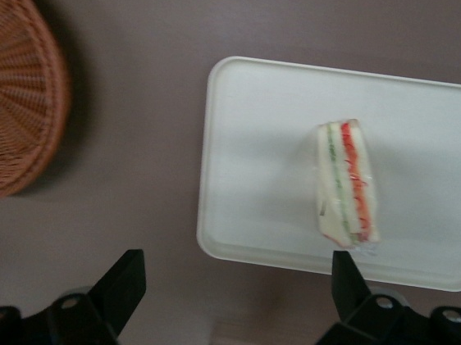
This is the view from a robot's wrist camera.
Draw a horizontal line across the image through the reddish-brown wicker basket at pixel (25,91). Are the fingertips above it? No.
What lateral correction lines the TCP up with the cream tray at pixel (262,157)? Right: 1.1 centimetres.
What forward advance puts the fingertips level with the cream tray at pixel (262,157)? Approx. 24.3 centimetres.
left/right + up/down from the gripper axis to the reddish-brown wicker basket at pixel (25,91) Left: 28.1 centimetres, then up: 8.9 centimetres.
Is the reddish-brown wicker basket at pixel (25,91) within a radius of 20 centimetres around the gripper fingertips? No.
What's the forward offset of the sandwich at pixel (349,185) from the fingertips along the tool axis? Approx. 19.1 centimetres.
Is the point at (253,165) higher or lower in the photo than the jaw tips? Higher.
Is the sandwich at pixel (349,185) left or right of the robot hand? Right.
